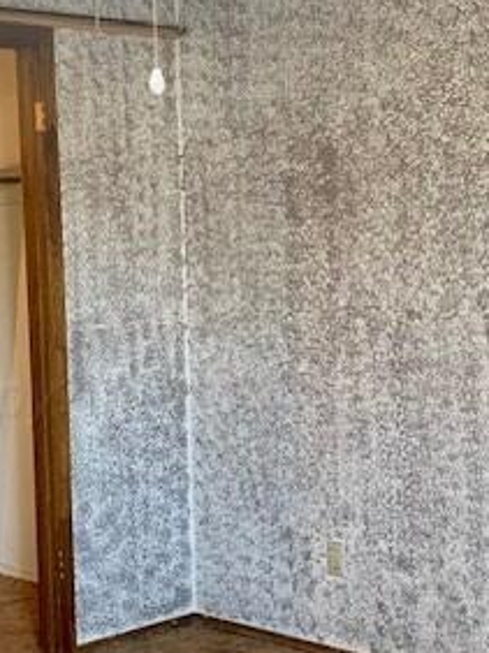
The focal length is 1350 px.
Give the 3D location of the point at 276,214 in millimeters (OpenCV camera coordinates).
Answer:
(109, -382, 4658)

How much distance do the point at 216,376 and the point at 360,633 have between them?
1.05m

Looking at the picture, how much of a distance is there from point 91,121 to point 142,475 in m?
1.26

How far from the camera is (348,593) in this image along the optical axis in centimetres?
453

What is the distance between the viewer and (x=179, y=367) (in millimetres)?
4954

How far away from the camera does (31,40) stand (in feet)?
14.7

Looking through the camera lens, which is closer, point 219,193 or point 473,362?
point 473,362

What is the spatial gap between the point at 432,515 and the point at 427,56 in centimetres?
141

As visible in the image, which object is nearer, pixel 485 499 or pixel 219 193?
pixel 485 499

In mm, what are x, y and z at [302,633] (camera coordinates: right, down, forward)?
(202, 1071, 4687)

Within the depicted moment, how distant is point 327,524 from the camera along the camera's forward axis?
15.0ft

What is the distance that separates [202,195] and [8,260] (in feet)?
3.81

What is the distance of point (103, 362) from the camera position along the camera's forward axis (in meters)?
4.70

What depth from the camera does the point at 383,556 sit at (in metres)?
4.41

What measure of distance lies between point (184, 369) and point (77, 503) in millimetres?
672

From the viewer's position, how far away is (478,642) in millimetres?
4167

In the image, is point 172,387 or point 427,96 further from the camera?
point 172,387

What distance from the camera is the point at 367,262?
4384mm

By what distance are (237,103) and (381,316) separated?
38.2 inches

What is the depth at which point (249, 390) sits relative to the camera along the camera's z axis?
4.79 meters

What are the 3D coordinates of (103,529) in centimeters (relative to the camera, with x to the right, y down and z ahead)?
(-50, 71, 470)
